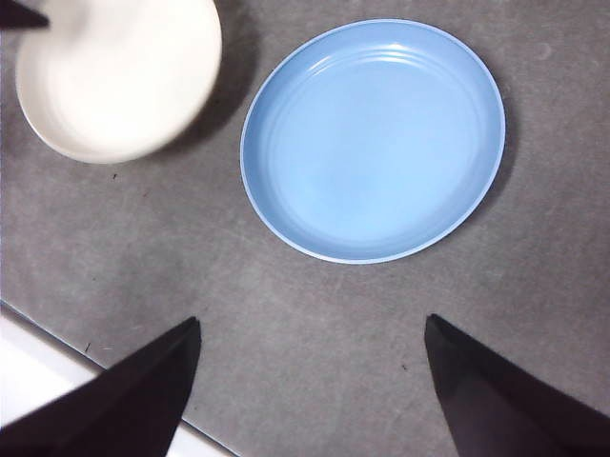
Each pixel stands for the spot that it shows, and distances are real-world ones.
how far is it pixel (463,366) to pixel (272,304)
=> ~10 in.
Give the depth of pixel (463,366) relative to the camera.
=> ~4 in.
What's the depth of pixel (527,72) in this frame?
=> ~13 in.
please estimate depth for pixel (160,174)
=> ~16 in.
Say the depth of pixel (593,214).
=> ~12 in.
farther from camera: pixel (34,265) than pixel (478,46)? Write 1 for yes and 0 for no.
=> 1
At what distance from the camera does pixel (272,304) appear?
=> ~13 in.
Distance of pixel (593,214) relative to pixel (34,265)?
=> ~19 in.
